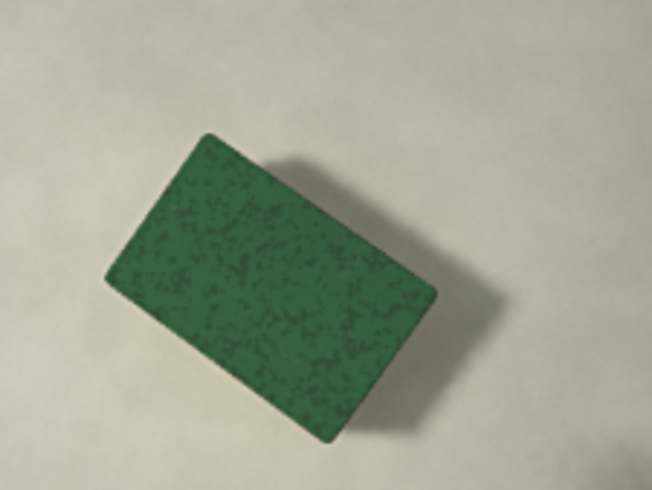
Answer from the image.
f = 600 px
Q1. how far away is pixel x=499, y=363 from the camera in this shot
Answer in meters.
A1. 0.232

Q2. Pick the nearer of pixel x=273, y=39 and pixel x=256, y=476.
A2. pixel x=256, y=476

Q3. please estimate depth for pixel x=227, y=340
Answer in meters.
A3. 0.204

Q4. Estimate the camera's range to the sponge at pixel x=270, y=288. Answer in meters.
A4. 0.206

